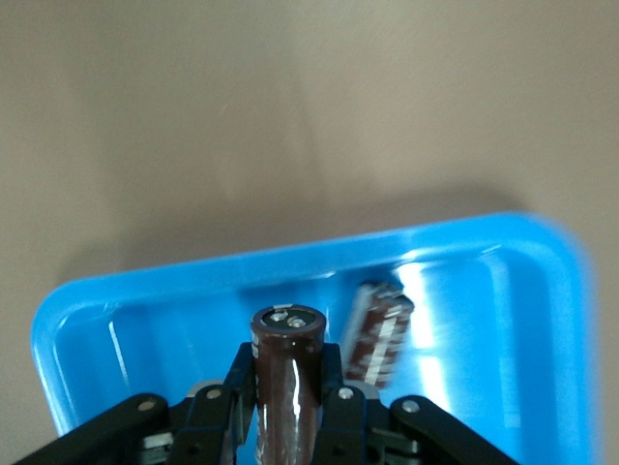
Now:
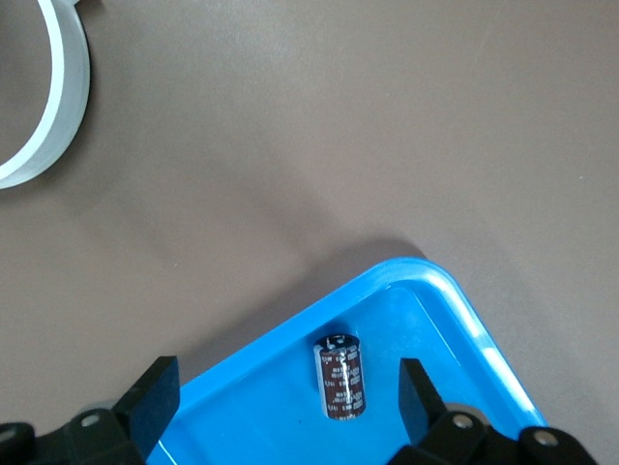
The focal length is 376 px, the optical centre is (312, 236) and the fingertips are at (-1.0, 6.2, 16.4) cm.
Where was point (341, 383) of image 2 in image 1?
[377, 345]
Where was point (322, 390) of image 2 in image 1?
[347, 343]
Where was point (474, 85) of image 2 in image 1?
out of view
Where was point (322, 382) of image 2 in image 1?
[354, 332]
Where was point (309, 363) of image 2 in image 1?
[341, 304]
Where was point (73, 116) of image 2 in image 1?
out of view
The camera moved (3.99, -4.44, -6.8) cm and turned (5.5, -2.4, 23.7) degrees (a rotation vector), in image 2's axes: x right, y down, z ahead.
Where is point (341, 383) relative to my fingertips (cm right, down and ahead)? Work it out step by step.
In image 1: (377, 345)
Lens distortion: small
Without the rotation = (377, 345) rotated by (-5.5, 2.4, -23.7) degrees = (443, 345)
Shift in x = 443 - 341 = 102 px
Pixels from centre = 443 - 312 = 131 px
Depth = (focal length · move right - pixels from centre · move ahead) / shift = (376 · 3.99 - 131 · (-6.8)) / 102 = (1500.24 - (-890.8)) / 102 = 2391.04 / 102 = 23.4 cm
Right of the camera = (x - centre x) · depth / focal length = (341 - 312) · 23.4 / 376 = 1.8 cm
Down from the camera = (y - centre y) · depth / focal length = (383 - 236) · 23.4 / 376 = 9.1 cm
From the fingertips = (right, down, depth) - fingertips = (1.8, 9.1, 23.4) - (-1.0, 6.2, 16.4) = (2.8, 2.9, 7.0) cm
Between the fingers? no
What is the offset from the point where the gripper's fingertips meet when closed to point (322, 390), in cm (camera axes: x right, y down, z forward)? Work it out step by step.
In image 1: (347, 343)
Lens distortion: small
Without the rotation = (347, 343) rotated by (-5.5, 2.4, -23.7) degrees = (413, 356)
Shift in x = 413 - 322 = 91 px
Pixels from centre = 413 - 312 = 101 px
Depth = (focal length · move right - pixels from centre · move ahead) / shift = (376 · 3.99 - 101 · (-6.8)) / 91 = (1500.24 - (-686.8)) / 91 = 2187.04 / 91 = 24.0 cm
Right of the camera = (x - centre x) · depth / focal length = (322 - 312) · 24.0 / 376 = 0.6 cm
Down from the camera = (y - centre y) · depth / focal length = (390 - 236) · 24.0 / 376 = 9.8 cm
From the fingertips = (right, down, depth) - fingertips = (0.6, 9.8, 24.0) - (-1.0, 6.2, 16.4) = (1.6, 3.6, 7.6) cm
Between the fingers? no
